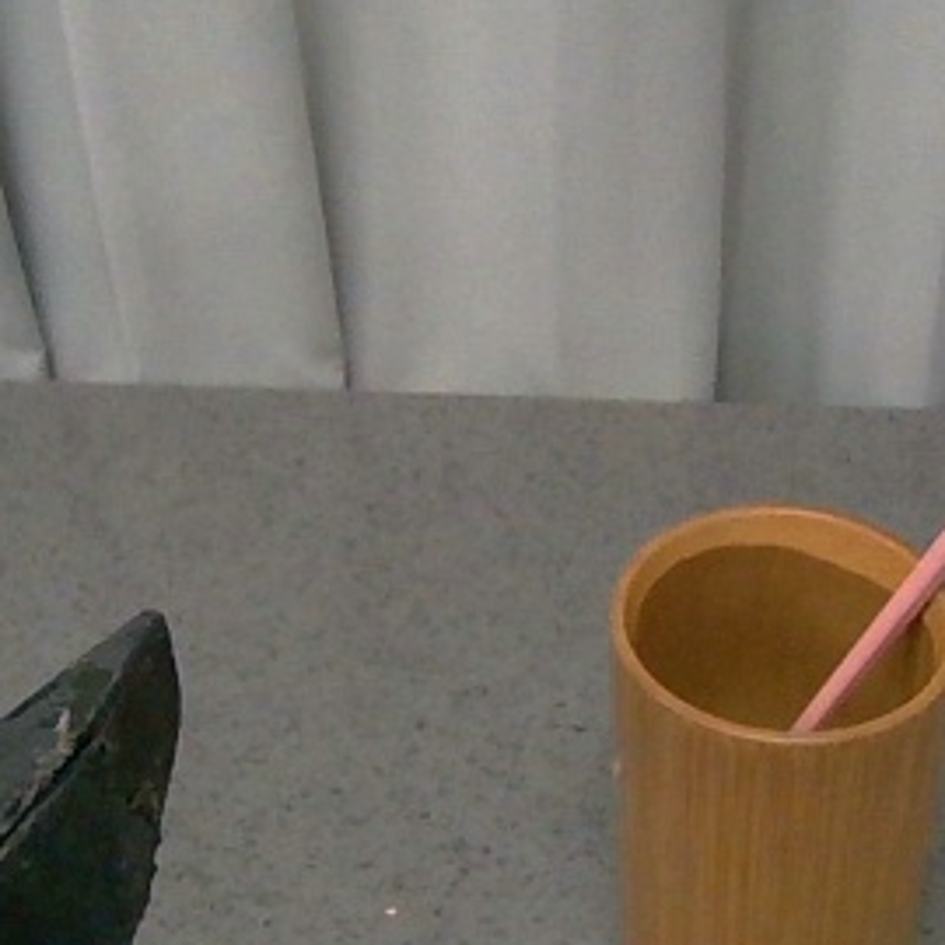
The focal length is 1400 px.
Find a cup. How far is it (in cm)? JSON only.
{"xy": [768, 845], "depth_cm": 31.2}
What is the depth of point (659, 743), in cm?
31.4
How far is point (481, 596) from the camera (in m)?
0.53
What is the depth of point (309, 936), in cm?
40.2
